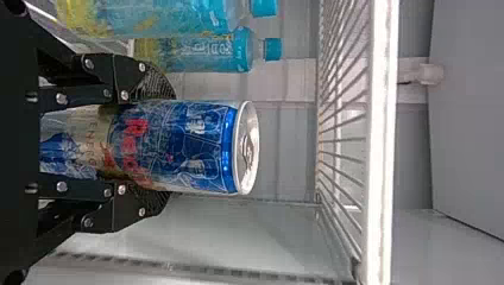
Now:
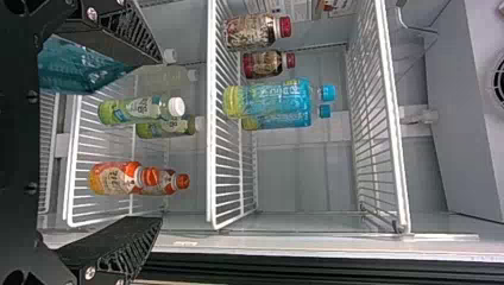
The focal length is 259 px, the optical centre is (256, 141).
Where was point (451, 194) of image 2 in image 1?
[441, 188]
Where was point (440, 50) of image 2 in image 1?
out of view
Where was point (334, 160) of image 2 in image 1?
[289, 129]
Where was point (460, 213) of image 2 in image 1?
[449, 216]
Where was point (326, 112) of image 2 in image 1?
[273, 50]
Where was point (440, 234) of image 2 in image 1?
out of view
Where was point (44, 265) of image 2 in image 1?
on the gripper
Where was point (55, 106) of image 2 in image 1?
out of view
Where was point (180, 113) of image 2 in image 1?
out of view
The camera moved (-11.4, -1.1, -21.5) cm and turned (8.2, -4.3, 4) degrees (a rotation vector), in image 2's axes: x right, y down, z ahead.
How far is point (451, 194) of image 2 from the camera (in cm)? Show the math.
Same point in image 1: (441, 188)
Lens distortion: small
With the camera's turn undone = (441, 188) rotated by (-8.2, 4.3, -4) degrees = (484, 216)
Shift in x = 484 - 451 = 33 px
Pixels from centre = 484 - 256 = 228 px
Depth = (focal length * move right - pixels from centre * move ahead) / shift = (259 * (-11.4) - 228 * (-21.5)) / 33 = (-2952.6 - (-4902)) / 33 = 1949.4 / 33 = 59.1 cm
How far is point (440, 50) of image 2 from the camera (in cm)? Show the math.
Same point in image 1: out of view, so can't triangulate
Depth ≈ 60.3 cm
